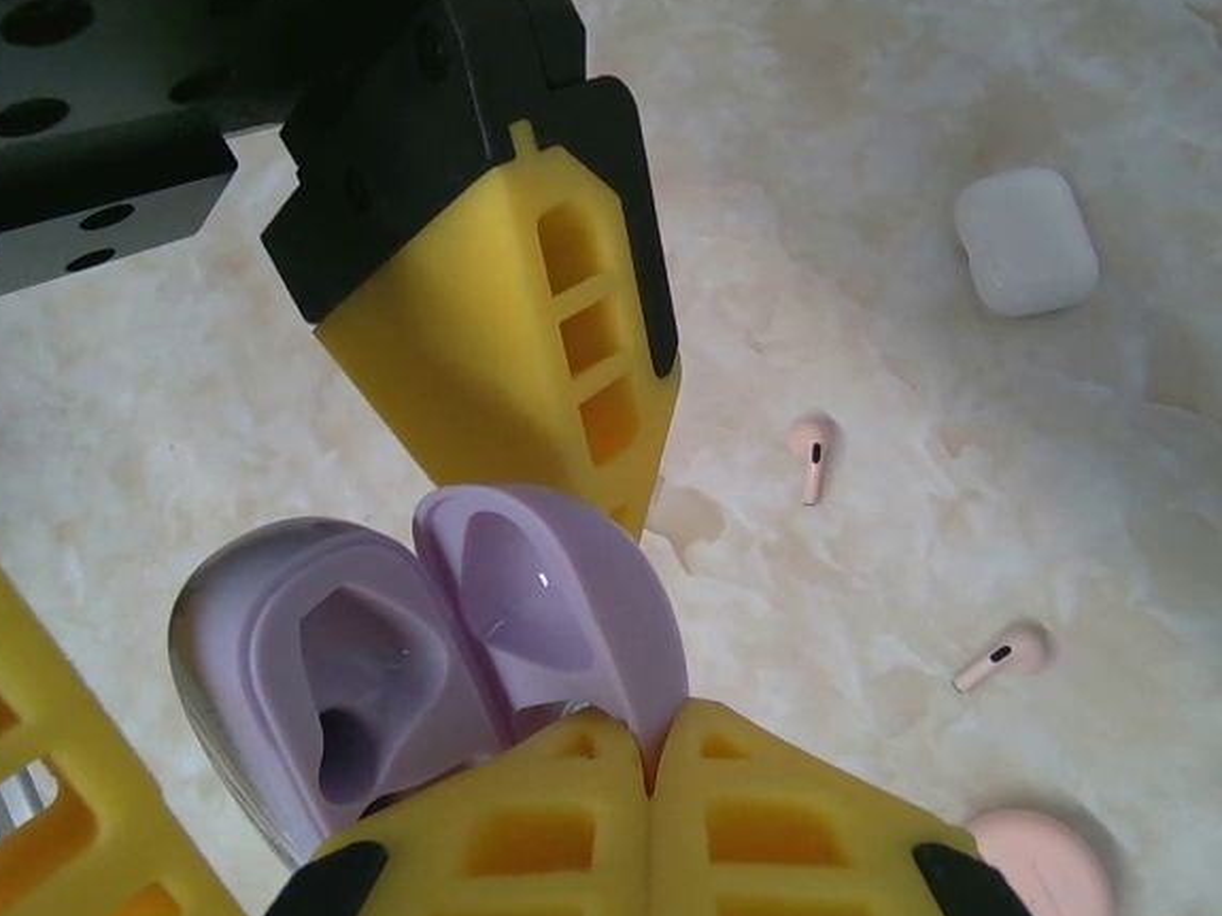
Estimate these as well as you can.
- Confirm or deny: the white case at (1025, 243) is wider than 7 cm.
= no
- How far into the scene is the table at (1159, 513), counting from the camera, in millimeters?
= 301
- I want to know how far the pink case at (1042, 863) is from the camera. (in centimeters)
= 25.8
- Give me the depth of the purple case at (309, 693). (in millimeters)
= 75
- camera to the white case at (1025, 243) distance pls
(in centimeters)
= 31.9
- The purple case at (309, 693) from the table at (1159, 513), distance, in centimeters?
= 31.2
